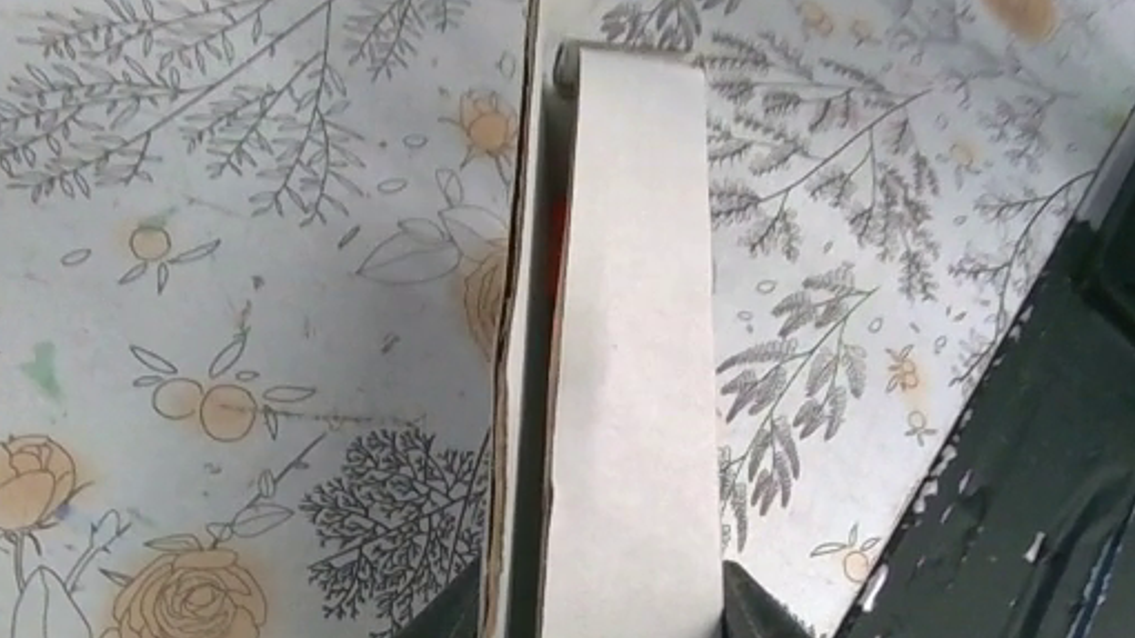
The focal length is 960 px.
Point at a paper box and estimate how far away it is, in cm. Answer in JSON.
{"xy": [600, 590], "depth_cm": 11.7}
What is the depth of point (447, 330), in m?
0.226
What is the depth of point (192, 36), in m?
0.226
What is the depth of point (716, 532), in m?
0.126
